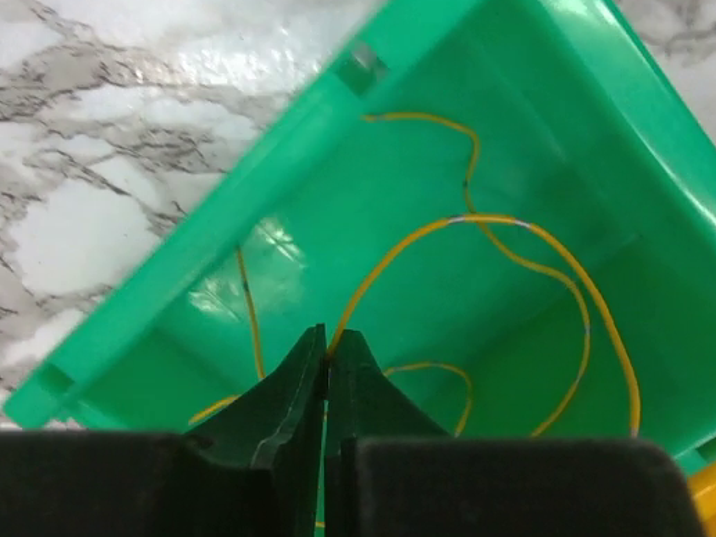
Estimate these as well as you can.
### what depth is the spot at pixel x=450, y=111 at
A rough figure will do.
Approximately 0.17 m.

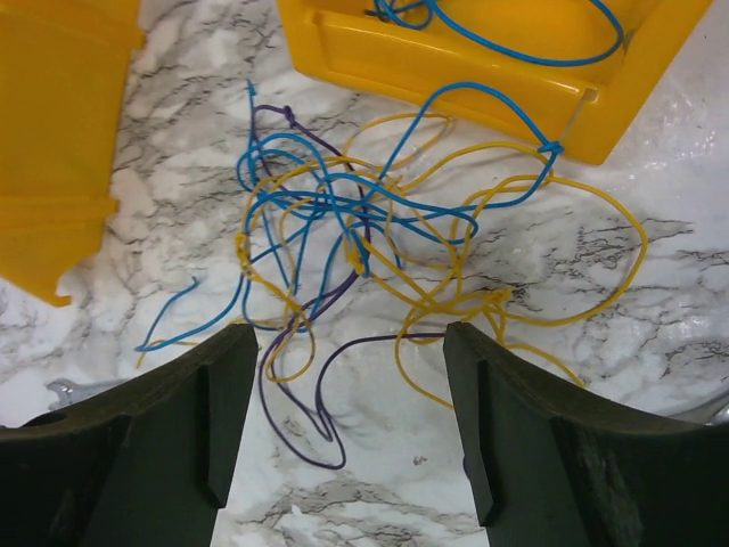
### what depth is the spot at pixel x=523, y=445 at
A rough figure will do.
Approximately 0.08 m.

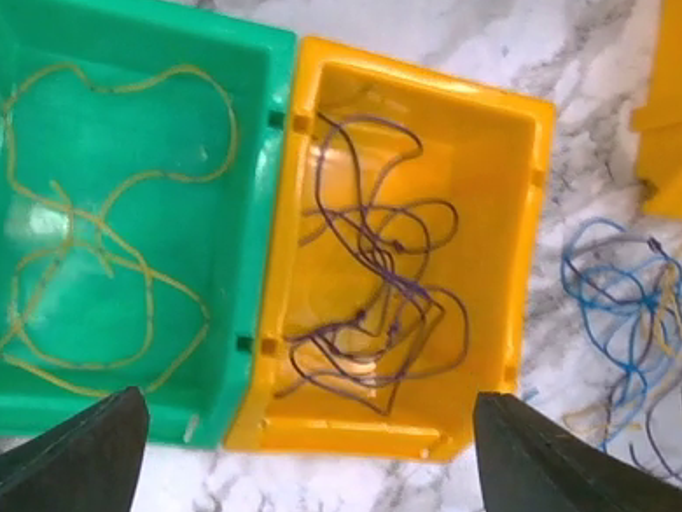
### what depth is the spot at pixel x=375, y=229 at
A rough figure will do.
Approximately 0.36 m.

